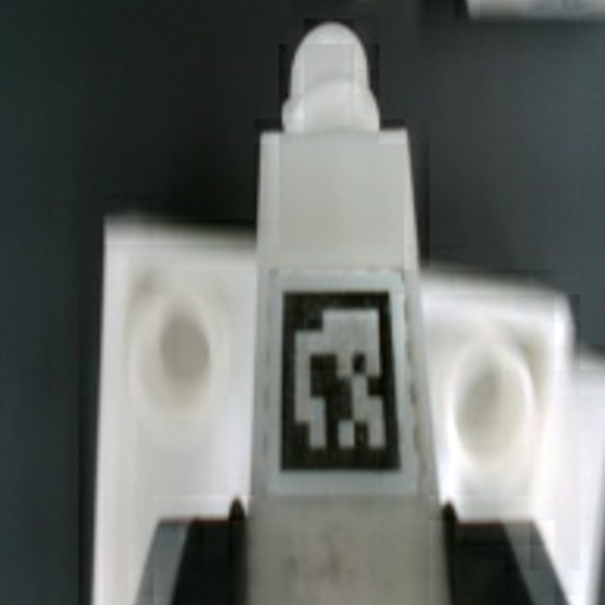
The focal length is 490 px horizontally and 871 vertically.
the spot at 57,340 camera range: 207 mm
measured depth of the spot at 95,264: 204 mm
estimated depth of the spot at 465,14: 198 mm
distance from camera to the spot at 111,409: 204 mm
